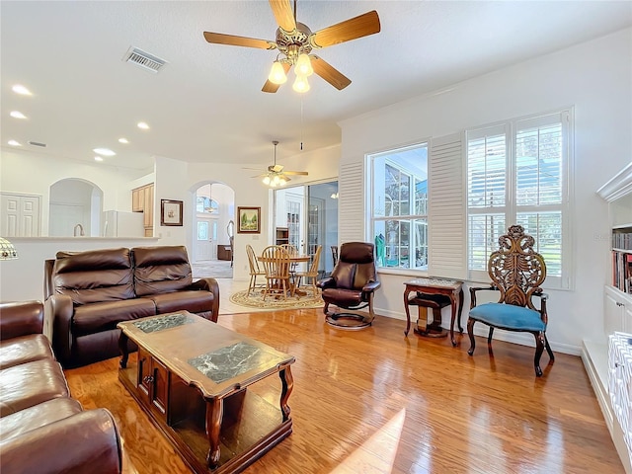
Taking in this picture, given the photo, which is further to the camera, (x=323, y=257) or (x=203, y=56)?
(x=323, y=257)

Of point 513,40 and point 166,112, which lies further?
point 166,112

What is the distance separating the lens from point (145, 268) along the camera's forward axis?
11.1 ft

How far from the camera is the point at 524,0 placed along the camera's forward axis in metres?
2.19

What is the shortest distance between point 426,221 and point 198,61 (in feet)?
10.8

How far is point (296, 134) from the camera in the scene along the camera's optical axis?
5.17m

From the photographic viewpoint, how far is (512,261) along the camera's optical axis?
9.34 feet

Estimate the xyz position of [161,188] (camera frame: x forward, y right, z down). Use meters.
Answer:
(6.55, -3.56, -1.13)

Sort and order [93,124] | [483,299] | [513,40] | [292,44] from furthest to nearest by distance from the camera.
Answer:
[93,124], [483,299], [513,40], [292,44]

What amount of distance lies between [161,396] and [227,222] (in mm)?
11432

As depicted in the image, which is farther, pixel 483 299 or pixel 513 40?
pixel 483 299

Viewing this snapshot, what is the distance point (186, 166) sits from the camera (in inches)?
275

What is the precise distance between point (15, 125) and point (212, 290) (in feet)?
15.8

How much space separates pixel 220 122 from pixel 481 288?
173 inches

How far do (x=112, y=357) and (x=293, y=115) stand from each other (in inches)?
147

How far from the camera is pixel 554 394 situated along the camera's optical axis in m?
2.06

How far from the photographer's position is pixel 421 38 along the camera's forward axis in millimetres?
2602

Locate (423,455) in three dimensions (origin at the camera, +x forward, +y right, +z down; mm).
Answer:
(1486, 559, 1142)

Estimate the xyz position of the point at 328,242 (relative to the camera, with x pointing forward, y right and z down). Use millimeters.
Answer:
(6691, 290, 128)

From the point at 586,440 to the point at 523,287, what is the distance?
145 centimetres

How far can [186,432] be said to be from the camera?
1547 mm

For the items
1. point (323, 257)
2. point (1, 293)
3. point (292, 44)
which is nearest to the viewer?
point (292, 44)

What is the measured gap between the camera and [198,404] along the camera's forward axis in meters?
1.77
